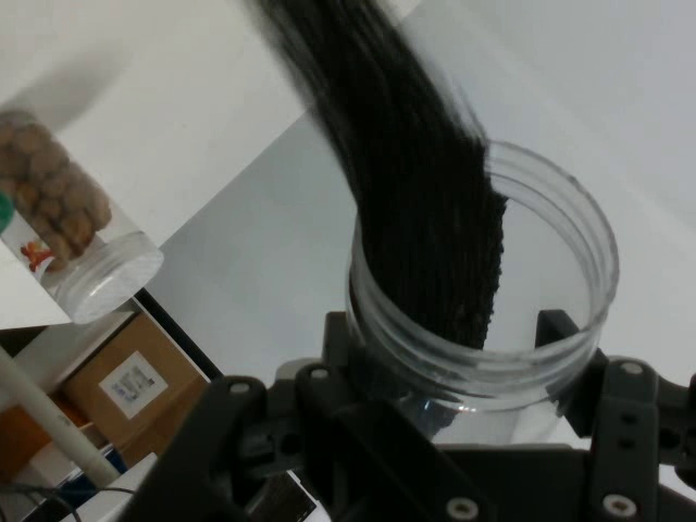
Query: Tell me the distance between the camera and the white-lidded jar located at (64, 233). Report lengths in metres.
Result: 0.375
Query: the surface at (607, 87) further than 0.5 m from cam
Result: yep
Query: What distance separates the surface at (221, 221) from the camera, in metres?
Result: 1.121
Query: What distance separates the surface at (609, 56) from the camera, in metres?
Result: 0.879
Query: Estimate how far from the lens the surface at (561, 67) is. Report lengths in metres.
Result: 0.901
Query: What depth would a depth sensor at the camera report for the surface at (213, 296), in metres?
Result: 1.148
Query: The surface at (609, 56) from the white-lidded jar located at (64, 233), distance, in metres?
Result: 0.758
